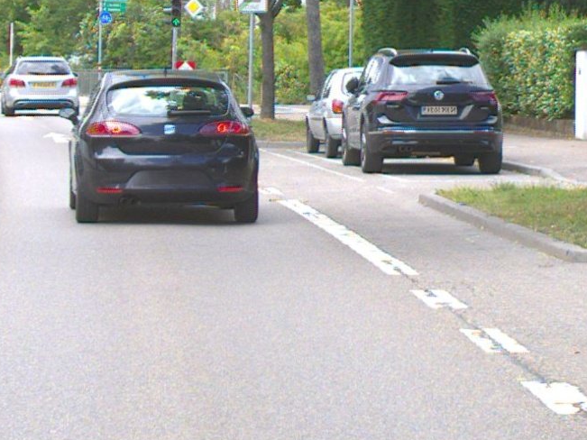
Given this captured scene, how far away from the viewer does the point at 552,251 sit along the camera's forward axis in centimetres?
2455

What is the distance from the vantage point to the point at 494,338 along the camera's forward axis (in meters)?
17.1

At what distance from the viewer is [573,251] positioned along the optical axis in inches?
961

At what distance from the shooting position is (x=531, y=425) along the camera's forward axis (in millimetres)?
13076

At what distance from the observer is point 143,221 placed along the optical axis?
94.1 ft
